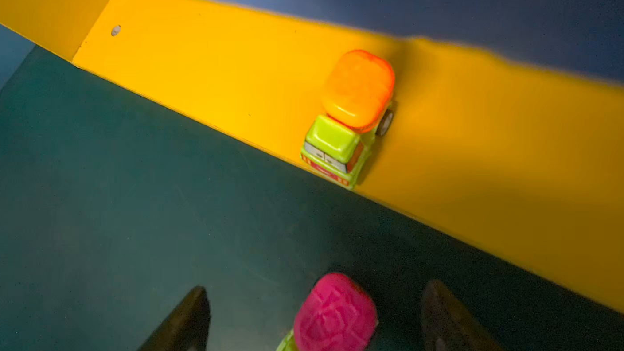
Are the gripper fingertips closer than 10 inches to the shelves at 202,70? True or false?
true
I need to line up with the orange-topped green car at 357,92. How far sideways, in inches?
I'd say 0.8 inches to the right.
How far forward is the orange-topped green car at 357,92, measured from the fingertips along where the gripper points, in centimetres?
Around 5.3 centimetres forward.
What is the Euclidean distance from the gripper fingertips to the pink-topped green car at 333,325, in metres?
I'd put it at 0.017 metres.
